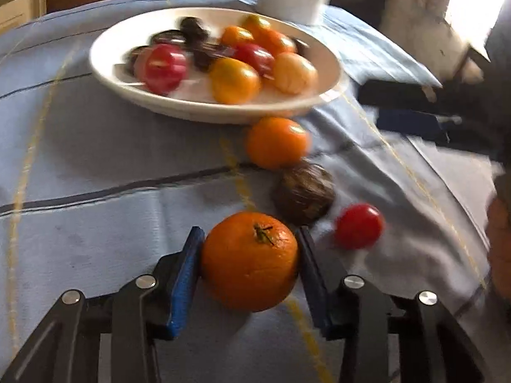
From the viewpoint of someone standing in front of the camera but facing away from the lens, on which side, left or right, does the red fruit near x=360, y=226 sit relative to the tangerine near x=251, y=250?
Right
If someone looked at this image through the back of the sheet, on which side of the red fruit near x=360, y=226 would they see the tangerine near x=251, y=250, left or right?
Right
